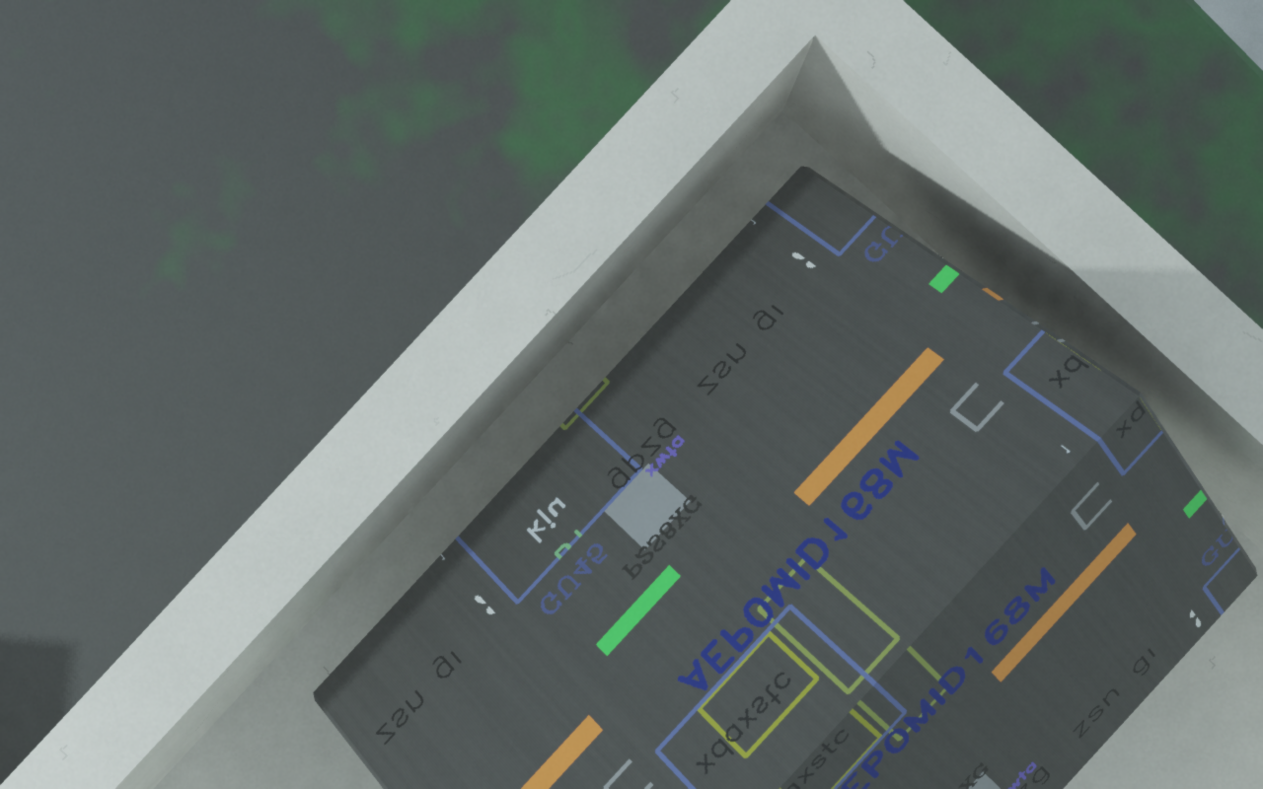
What is the depth value of point (849,492)? In inches, please. -> Maybe 13.0 in.
Which of point (1193,772) and point (172,657) is the camera farther from? -> The more distant is point (1193,772).
Which is the closer of the two, point (212,537) or point (867,600)? -> point (867,600)
Which is nearer to the camera, would you say: point (1142,62) or point (799,762)? -> Point (799,762) sits closer.
